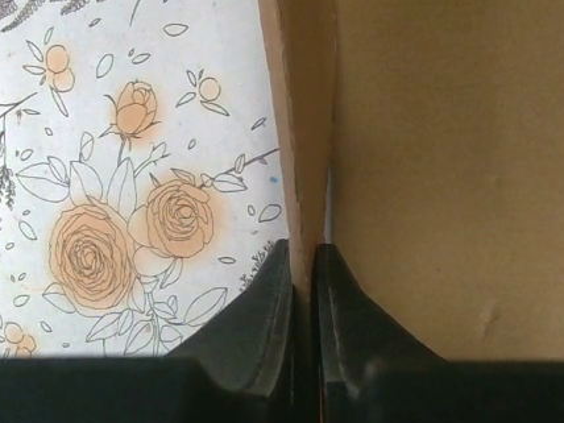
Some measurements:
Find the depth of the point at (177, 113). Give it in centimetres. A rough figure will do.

19 centimetres

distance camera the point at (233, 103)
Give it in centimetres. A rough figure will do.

18 centimetres

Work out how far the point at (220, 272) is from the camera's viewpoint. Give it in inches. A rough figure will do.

7 inches

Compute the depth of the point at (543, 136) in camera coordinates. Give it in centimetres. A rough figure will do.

14 centimetres

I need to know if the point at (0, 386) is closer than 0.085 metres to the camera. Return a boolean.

true

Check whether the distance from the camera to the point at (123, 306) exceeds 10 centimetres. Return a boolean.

true

